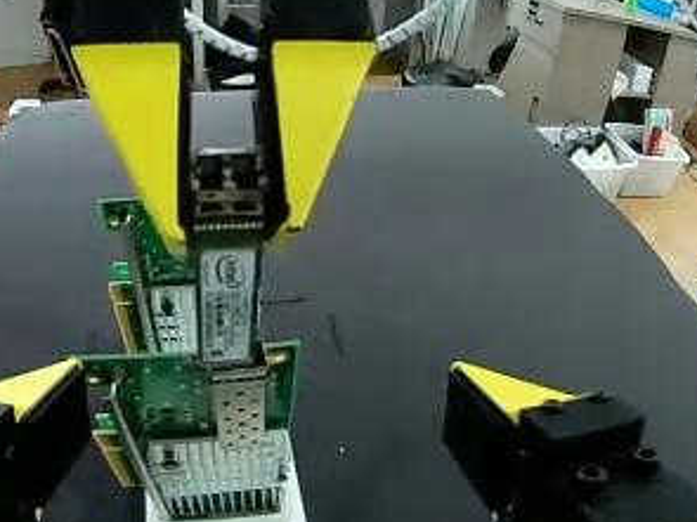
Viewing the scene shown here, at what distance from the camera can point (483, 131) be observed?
0.59m

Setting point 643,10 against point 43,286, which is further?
point 643,10

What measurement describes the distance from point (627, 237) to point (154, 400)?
1.552 feet

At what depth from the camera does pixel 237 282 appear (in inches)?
4.71

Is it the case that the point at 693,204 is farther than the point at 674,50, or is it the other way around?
the point at 693,204

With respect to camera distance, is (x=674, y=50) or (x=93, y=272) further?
(x=674, y=50)

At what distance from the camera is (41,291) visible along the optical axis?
0.32 meters

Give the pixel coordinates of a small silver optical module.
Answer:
(228, 197)

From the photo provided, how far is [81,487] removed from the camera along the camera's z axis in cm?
22.3

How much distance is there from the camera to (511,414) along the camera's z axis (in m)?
0.09

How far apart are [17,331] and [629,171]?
2.15m

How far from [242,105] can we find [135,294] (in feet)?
1.40

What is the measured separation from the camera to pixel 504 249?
424mm

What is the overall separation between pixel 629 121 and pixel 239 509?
2531 mm

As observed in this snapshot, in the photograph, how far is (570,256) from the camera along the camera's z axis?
42.6cm

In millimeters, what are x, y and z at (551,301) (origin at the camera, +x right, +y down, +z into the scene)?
(166, 36, 382)

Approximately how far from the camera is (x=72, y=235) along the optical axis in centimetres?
37.2

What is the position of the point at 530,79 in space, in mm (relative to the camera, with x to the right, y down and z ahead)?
(773, -711, 1857)
